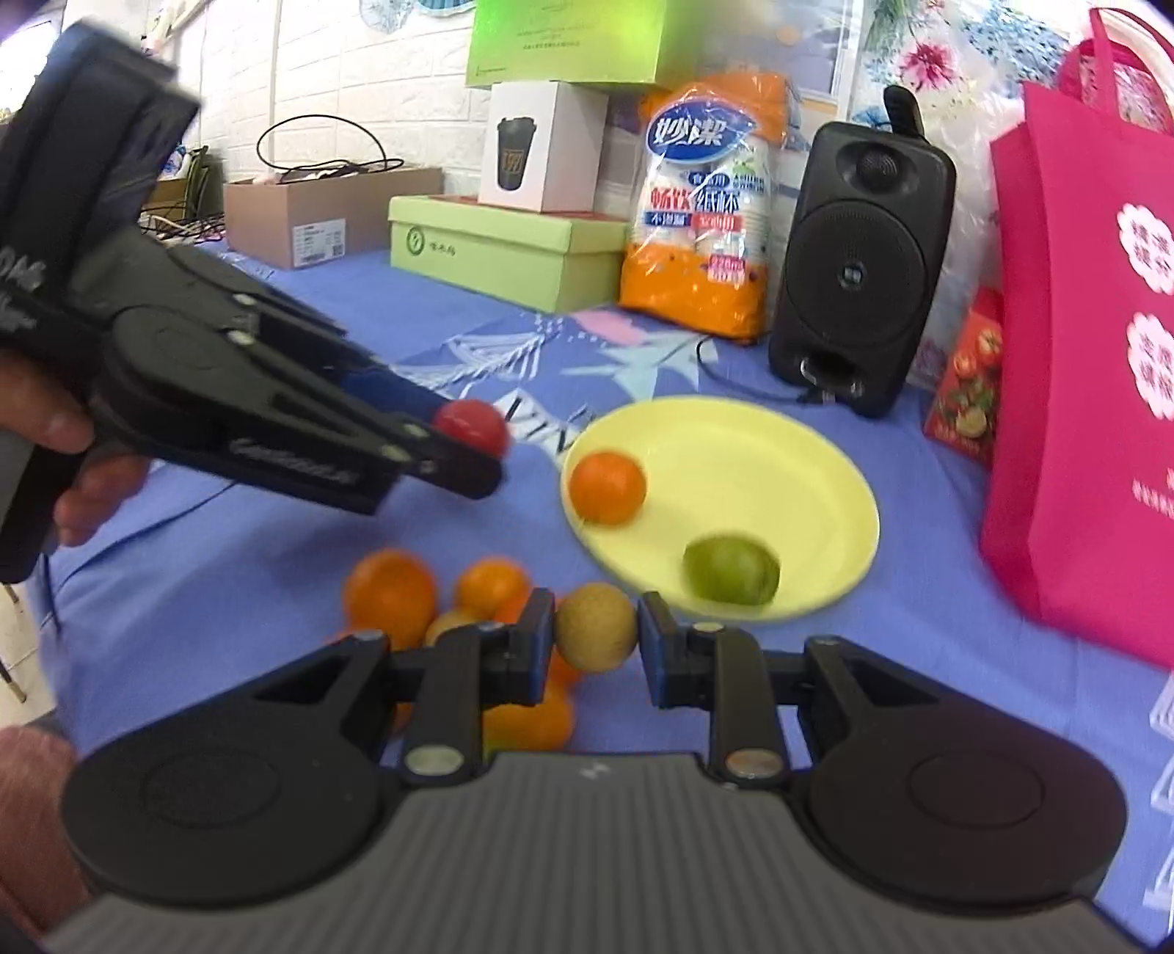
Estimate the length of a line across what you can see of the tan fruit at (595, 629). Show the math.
Actual span ≈ 2.3 cm
Edges: (595, 583), (595, 674)
Apparent span = 674 − 583 = 91 px
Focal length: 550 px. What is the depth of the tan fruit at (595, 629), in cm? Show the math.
Depth = focal length × actual span ÷ apparent span = 550 × 2.3 ÷ 91 = 13.9 cm
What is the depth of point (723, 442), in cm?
35.9
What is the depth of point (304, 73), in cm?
79.6
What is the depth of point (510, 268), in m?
0.513
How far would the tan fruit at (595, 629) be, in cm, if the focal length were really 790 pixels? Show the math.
Depth = focal length × actual span ÷ apparent span = 790 × 2.3 ÷ 91 = 20.0 cm
